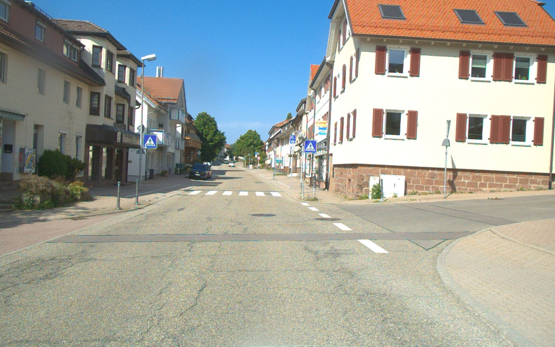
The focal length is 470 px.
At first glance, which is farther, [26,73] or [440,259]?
[26,73]

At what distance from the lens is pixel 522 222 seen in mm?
12550

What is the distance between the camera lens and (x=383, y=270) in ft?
23.1

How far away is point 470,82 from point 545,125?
4.19 m

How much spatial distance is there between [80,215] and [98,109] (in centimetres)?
1596

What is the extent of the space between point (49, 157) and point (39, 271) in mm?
17720

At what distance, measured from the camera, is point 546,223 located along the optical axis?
12.3 m

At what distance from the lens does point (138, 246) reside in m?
9.01

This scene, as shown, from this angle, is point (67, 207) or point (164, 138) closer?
point (67, 207)

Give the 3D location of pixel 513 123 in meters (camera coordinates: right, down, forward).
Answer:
(12.77, -2.59, 25.45)

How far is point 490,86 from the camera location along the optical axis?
73.9 feet

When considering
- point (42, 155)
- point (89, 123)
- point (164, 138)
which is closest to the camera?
point (42, 155)

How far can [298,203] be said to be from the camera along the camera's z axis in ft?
67.5

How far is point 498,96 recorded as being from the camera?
73.8 ft

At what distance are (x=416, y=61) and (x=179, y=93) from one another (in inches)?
1297

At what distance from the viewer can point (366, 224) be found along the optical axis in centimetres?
1261

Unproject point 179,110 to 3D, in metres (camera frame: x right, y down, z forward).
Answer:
(-10.44, -6.41, 50.60)

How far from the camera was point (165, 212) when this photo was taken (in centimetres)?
1634

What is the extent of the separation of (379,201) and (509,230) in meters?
9.13

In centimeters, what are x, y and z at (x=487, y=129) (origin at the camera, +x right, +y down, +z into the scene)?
(1010, -200, 2263)

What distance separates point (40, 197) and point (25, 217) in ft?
5.10

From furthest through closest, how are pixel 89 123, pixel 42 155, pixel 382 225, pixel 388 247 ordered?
1. pixel 89 123
2. pixel 42 155
3. pixel 382 225
4. pixel 388 247

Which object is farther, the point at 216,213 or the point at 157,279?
the point at 216,213
